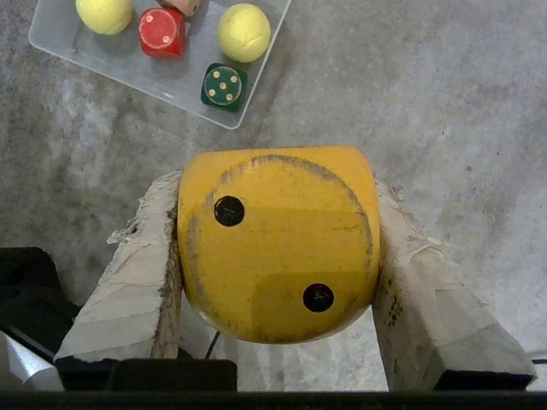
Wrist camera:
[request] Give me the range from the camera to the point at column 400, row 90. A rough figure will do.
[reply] About 498 mm
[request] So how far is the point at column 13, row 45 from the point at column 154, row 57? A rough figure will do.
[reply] About 196 mm
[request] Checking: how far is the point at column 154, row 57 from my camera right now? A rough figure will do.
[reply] About 469 mm
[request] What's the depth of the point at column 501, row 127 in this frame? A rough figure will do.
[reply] About 515 mm
